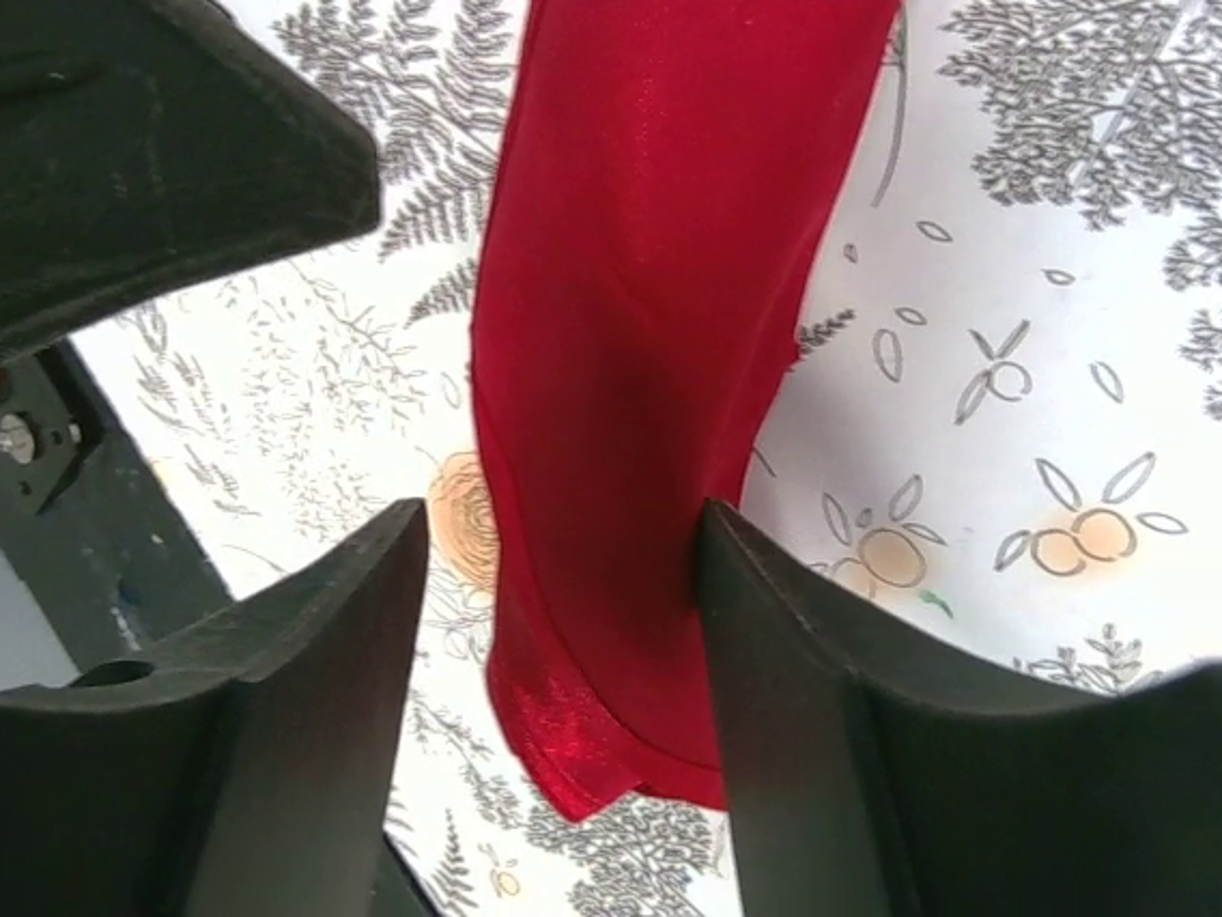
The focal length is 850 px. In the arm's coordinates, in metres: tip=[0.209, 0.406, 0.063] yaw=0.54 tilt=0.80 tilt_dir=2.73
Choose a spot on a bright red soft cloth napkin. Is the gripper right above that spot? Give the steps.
Bright red soft cloth napkin: at (711, 18)
Going straight down, the gripper lands at: (570, 511)
Error right in the image: about 0.020 m
Error up in the image: about 0.081 m
Image right, in the arm's axes = (cos(yaw), sin(yaw)) = (cos(0.54), sin(0.54)) = (0.858, 0.514)
Image up, in the arm's axes = (-sin(yaw), cos(yaw)) = (-0.514, 0.858)
Move = error right * image right + error up * image up = 0.020 * (0.858, 0.514) + 0.081 * (-0.514, 0.858) = (-0.024, 0.080) m
Target = tip + move = (0.209, 0.406) + (-0.024, 0.080) = (0.185, 0.486) m
Distance to move = sqrt((-0.024)^2 + 0.080^2) = 0.084 m
Lined up (within 0.02 m)? 0.084 >= 0.02, so no
